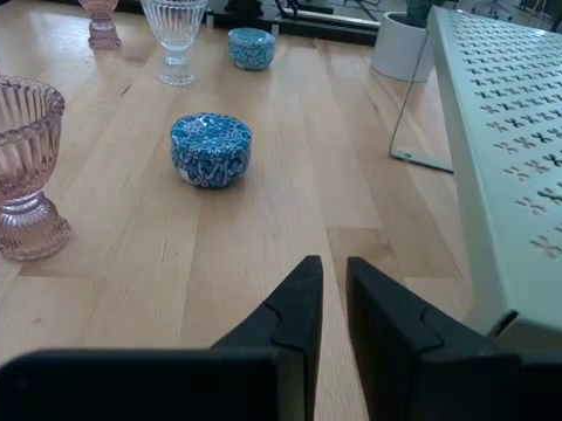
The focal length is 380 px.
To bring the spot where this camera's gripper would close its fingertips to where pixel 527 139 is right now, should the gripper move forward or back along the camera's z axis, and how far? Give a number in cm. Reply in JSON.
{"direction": "forward", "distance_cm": 1.9}

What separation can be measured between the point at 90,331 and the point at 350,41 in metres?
0.630

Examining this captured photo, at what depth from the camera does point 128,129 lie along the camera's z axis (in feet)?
1.159

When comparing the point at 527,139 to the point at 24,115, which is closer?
the point at 527,139

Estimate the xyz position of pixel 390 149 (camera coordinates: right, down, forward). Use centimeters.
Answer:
(11.3, -6.3, 38.3)

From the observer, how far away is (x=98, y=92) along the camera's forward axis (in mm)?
399

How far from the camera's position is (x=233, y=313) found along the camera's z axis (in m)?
0.217

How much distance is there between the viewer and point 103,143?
1.089ft

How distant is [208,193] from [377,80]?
35.6 cm

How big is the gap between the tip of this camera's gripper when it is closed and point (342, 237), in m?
0.170

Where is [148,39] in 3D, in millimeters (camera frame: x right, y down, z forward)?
(-185, -240, 537)

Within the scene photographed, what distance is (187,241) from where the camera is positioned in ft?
0.841

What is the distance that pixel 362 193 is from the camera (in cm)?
32.3

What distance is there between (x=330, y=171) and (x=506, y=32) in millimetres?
172

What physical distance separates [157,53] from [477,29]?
397 millimetres

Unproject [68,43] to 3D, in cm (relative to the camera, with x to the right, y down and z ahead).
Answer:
(-26.7, -21.0, 48.8)

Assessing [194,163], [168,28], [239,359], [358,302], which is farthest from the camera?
[168,28]

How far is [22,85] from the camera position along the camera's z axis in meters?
0.207

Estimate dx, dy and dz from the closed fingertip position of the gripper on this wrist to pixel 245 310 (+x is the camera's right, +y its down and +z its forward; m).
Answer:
(-0.037, 0.040, 0.111)

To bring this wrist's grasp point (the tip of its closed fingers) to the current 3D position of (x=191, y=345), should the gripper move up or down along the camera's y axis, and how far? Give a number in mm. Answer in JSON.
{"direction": "down", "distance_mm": 52}

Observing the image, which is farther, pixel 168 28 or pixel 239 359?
pixel 168 28

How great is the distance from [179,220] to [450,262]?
7.74 inches

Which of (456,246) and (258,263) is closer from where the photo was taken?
(258,263)

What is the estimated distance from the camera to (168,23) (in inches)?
15.48

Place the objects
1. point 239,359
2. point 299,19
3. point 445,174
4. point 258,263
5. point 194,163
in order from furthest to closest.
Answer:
point 299,19 > point 445,174 > point 194,163 > point 258,263 > point 239,359

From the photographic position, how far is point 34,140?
183 millimetres

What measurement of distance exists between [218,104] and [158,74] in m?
0.099
